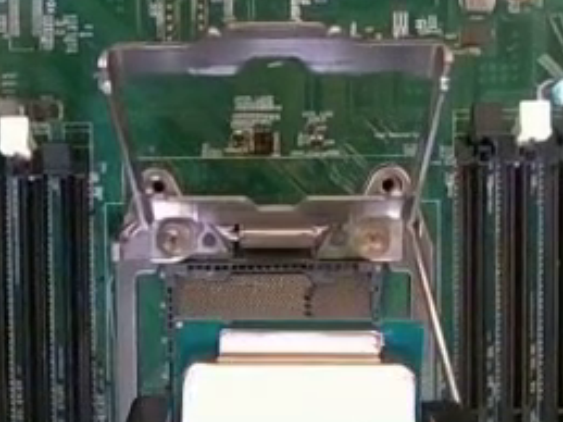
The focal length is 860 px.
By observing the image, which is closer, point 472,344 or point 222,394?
point 222,394

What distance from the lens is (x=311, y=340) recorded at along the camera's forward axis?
152 mm

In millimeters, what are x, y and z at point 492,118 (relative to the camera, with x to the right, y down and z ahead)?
(46, -20, 188)

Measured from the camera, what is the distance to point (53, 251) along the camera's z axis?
0.21 m

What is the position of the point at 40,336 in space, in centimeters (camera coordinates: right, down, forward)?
(-5.8, 3.0, 20.4)

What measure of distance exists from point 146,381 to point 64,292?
0.03 metres

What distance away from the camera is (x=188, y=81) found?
0.21 m

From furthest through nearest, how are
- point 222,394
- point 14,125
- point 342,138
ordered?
point 342,138
point 14,125
point 222,394

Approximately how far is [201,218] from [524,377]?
0.282 feet

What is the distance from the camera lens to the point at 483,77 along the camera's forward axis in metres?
0.21

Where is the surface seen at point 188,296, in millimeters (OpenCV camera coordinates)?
(-22, 20, 204)

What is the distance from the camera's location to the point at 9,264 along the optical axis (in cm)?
20.6

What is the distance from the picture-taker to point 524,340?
8.19 inches

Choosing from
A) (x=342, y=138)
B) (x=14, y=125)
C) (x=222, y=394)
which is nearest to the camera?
(x=222, y=394)

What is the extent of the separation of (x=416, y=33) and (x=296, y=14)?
0.03 m

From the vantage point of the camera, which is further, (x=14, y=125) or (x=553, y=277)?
(x=553, y=277)

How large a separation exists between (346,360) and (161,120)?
0.277 feet

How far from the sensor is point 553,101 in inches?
7.89

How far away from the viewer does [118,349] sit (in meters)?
0.21

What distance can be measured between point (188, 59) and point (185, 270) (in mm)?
69

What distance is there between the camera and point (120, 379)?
0.683 feet

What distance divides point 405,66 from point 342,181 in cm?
6.1

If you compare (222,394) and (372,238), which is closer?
(222,394)
